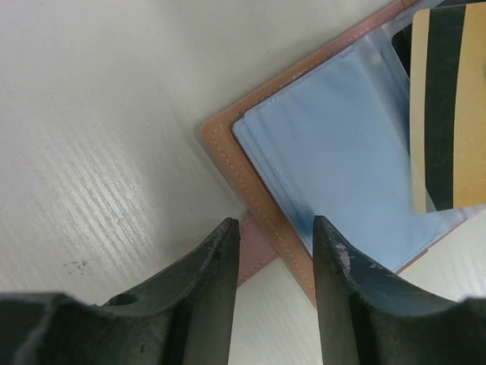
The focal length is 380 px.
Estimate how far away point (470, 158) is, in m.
0.160
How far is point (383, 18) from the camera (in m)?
0.159
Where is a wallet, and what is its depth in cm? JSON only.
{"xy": [307, 142], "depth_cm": 14.9}
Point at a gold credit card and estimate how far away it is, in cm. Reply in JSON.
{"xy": [471, 123], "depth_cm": 15.5}
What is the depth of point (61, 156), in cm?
13.5
